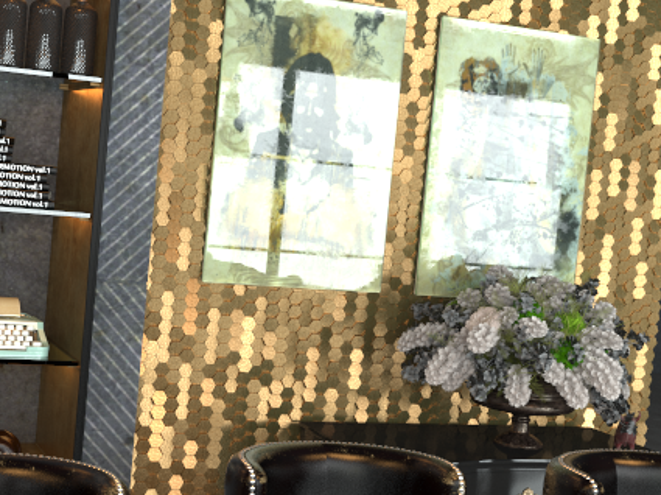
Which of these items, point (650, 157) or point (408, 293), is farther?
point (650, 157)

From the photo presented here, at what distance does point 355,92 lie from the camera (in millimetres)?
5166

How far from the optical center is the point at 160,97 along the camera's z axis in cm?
465

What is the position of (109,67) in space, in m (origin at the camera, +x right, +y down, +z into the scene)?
(-0.72, -0.59, 4.51)

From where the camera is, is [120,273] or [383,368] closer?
[120,273]

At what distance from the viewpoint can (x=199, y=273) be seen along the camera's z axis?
16.5 feet

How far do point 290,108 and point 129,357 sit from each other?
1105 mm

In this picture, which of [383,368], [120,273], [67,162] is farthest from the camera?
[383,368]

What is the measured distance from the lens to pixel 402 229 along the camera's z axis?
5324mm

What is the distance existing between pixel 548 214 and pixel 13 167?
2158 millimetres

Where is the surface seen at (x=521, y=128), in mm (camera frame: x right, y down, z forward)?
(755, -469, 5448)

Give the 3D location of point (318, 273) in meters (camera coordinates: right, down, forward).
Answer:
(-0.05, 0.10, 5.17)

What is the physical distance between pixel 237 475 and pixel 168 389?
2.43 meters

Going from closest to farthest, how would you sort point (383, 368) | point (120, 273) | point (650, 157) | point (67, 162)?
1. point (120, 273)
2. point (67, 162)
3. point (383, 368)
4. point (650, 157)

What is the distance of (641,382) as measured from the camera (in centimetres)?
580

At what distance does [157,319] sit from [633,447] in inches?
72.4

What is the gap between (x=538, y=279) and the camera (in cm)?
510

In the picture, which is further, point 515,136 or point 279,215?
point 515,136

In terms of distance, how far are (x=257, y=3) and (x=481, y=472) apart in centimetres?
185

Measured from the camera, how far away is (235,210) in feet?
16.5

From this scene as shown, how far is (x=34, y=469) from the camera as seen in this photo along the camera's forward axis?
8.14ft

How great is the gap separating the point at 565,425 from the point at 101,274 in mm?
2131

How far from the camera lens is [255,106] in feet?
16.5
